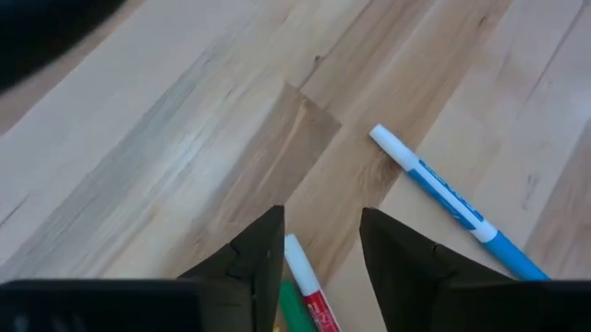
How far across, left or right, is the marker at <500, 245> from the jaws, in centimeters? Seen from the wrist camera, the marker at <500, 245> is offset from the fingertips by 10.2 cm right.
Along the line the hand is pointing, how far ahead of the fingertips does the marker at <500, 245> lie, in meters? Looking down the gripper's axis, the fingertips are behind the marker at <500, 245> by 0.044 m.
